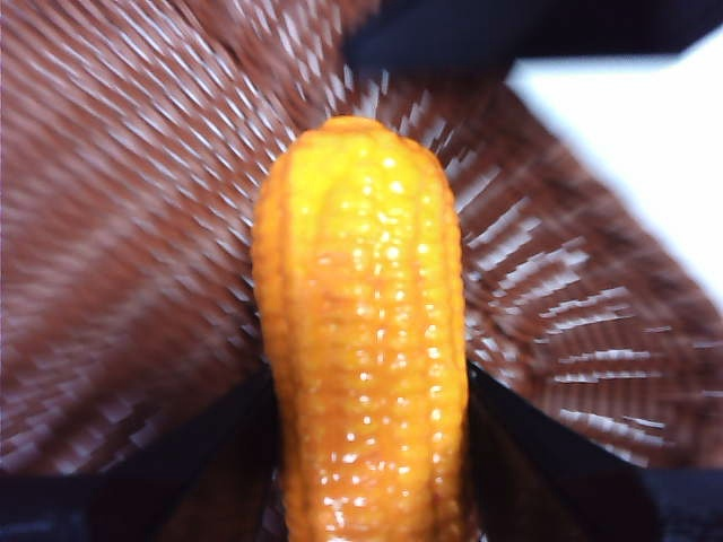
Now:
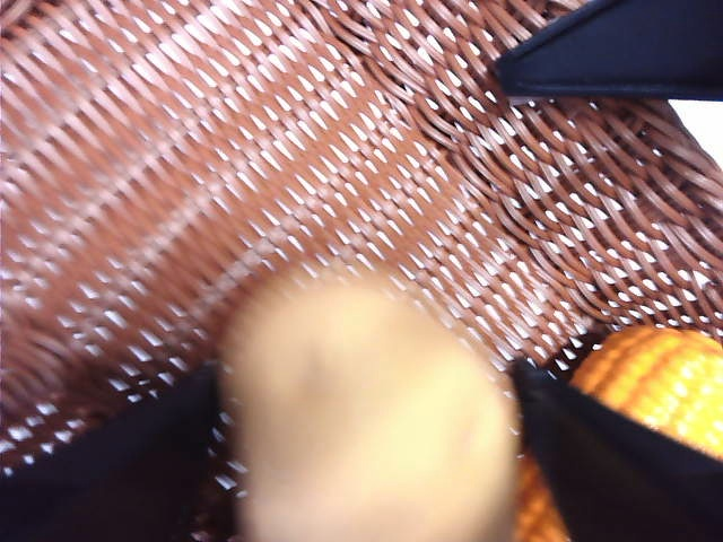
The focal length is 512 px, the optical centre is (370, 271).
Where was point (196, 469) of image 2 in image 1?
on the gripper
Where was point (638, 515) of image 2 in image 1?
on the gripper
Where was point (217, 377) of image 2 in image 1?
on the gripper
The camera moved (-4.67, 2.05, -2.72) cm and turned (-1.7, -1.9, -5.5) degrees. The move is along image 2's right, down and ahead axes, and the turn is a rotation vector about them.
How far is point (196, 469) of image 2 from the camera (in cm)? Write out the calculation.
Same point in image 1: it moves with the camera, so can't triangulate
Depth ≈ 11.3 cm
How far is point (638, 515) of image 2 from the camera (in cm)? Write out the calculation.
Same point in image 1: it moves with the camera, so can't triangulate
Depth ≈ 8.3 cm
